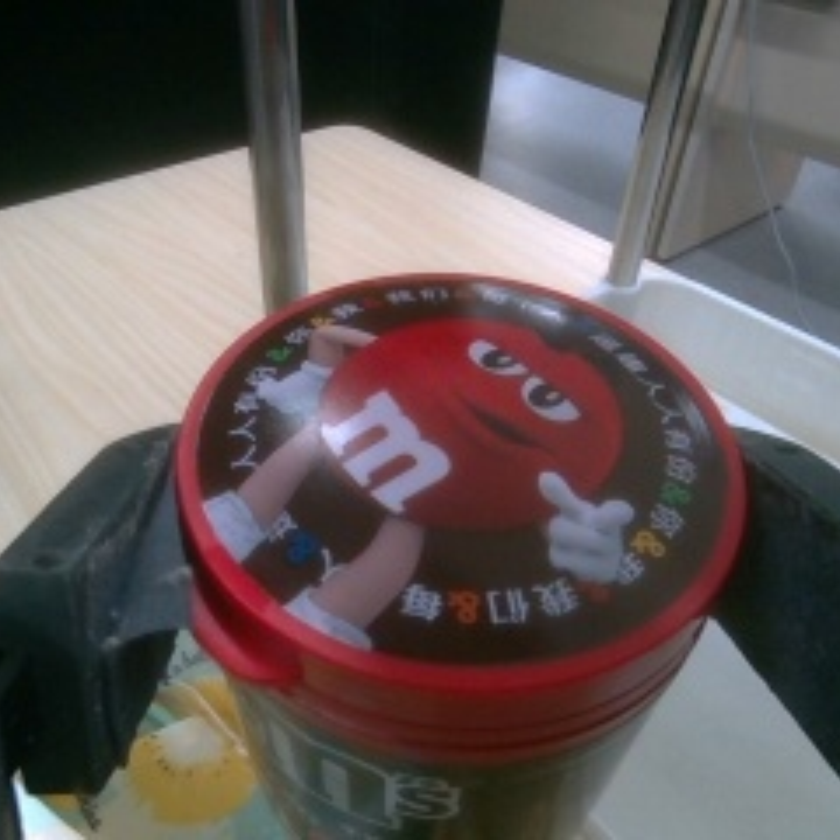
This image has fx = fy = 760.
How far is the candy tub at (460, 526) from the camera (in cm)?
7.4
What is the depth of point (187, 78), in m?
0.925
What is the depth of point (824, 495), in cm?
7.6
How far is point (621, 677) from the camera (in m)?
0.068
